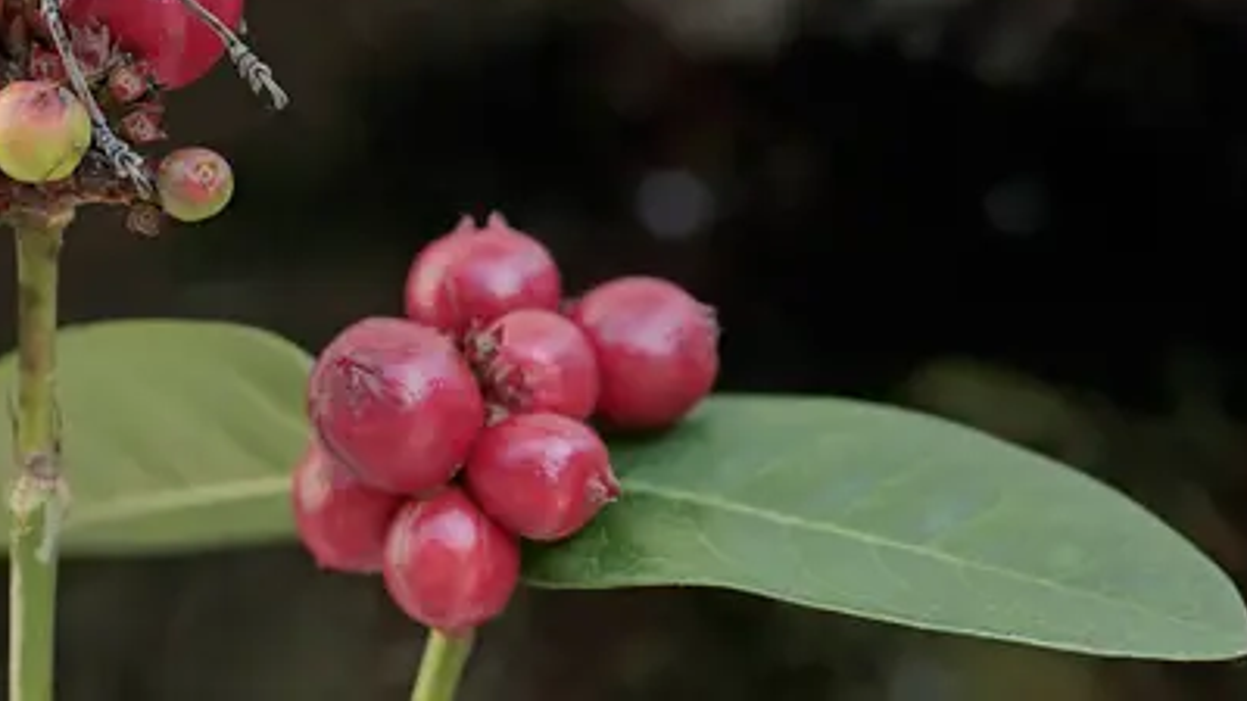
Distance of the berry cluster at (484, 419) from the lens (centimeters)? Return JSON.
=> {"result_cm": 12.0}
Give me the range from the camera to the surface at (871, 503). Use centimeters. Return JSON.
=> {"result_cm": 12.4}
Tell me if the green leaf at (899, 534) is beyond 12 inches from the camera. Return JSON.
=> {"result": false}
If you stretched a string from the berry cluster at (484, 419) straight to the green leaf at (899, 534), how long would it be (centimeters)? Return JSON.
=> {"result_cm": 1.8}
